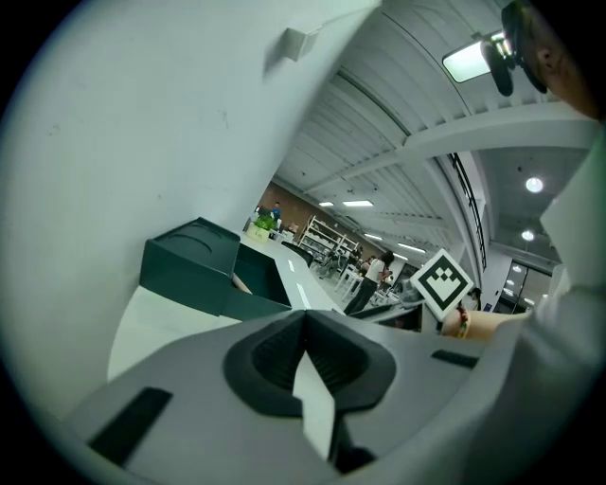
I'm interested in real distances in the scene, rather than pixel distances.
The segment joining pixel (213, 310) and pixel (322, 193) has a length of 14 ft.
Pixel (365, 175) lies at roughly 9 ft from the camera.
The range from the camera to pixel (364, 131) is 5 ft.
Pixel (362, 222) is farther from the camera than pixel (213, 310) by 14 ft.
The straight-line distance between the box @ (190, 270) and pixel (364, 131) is 8 ft.
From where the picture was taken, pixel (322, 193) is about 14 ft away.
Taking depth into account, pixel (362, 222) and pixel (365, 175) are 6 ft apart.
